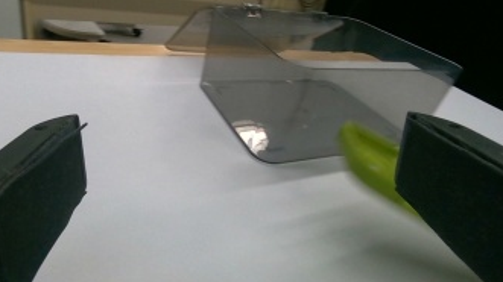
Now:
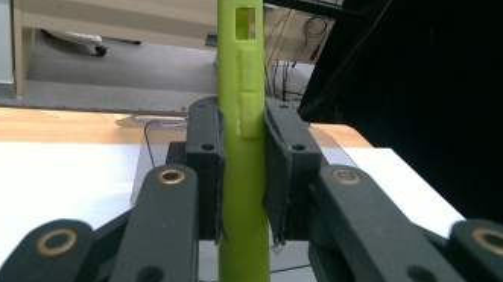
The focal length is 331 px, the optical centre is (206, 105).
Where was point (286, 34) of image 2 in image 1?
[284, 5]
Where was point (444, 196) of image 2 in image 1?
hidden
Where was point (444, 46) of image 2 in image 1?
out of view
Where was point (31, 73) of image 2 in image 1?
hidden
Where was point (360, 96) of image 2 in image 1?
hidden
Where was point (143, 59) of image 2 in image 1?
hidden
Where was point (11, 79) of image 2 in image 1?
hidden
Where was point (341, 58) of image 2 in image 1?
hidden
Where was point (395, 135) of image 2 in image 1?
hidden
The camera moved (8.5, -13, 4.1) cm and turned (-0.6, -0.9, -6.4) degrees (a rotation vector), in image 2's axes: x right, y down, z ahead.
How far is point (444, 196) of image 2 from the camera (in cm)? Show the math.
Match in image 1: hidden, so can't triangulate
Depth: about 125.1 cm
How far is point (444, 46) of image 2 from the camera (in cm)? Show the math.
Match in image 1: out of view, so can't triangulate
Depth: about 128.4 cm
